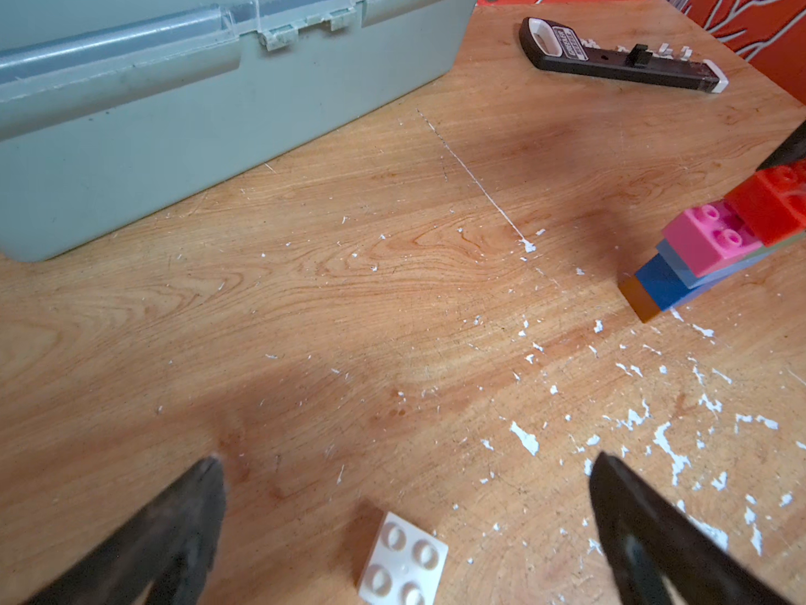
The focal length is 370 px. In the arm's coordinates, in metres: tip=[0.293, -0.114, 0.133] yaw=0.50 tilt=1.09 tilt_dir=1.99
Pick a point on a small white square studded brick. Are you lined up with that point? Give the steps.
Small white square studded brick: at (403, 559)
Spot straight below the gripper: (369, 510)
Error right in the picture ≈ 0.015 m
Error up in the picture ≈ -0.018 m
Picture right, in the arm's axes = (cos(yaw), sin(yaw)) = (cos(0.50), sin(0.50)) = (0.878, 0.479)
Picture up, in the arm's axes = (-sin(yaw), cos(yaw)) = (-0.479, 0.878)
Move = error right * picture right + error up * picture up = 0.015 * (0.878, 0.479) + (-0.018) * (-0.479, 0.878) = (0.022, -0.009) m
New position = tip + move = (0.293, -0.114) + (0.022, -0.009) = (0.315, -0.123) m
Distance to move = sqrt(0.022^2 + (-0.009)^2) = 0.024 m
Lined up (within 0.02 m)? 0.024 >= 0.02, so no
